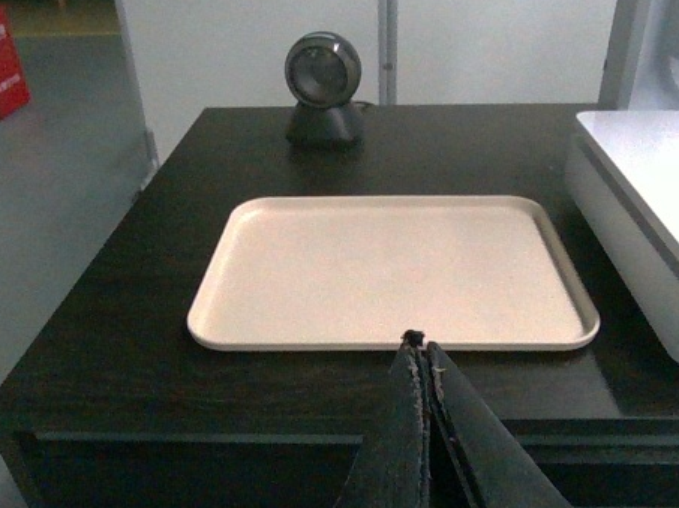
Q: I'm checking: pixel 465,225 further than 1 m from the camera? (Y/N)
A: N
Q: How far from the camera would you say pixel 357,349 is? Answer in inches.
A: 17.0 in
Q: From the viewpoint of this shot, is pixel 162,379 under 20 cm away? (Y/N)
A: N
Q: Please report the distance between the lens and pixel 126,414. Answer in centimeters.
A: 39.3 cm
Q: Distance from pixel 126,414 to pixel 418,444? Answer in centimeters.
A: 35.5 cm
